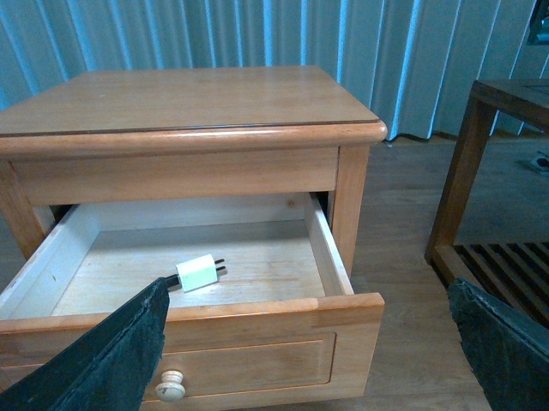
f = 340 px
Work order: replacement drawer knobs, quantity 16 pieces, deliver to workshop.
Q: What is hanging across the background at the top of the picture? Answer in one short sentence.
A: It is a blue curtain.
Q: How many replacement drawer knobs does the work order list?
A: 16 pieces
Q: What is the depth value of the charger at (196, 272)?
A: 43.7cm
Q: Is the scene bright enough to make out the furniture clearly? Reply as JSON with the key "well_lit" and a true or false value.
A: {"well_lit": true}
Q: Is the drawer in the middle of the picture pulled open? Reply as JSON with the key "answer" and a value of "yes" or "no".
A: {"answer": "yes"}
